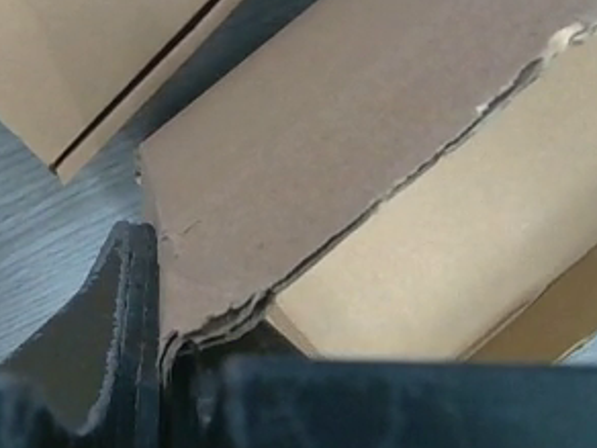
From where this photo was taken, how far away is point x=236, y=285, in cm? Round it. 10 cm
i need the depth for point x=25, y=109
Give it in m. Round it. 0.23 m
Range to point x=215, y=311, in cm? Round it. 10 cm
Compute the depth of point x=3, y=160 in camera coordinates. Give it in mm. 259 mm
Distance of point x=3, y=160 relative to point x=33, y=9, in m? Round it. 0.06 m
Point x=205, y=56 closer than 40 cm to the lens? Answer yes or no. Yes
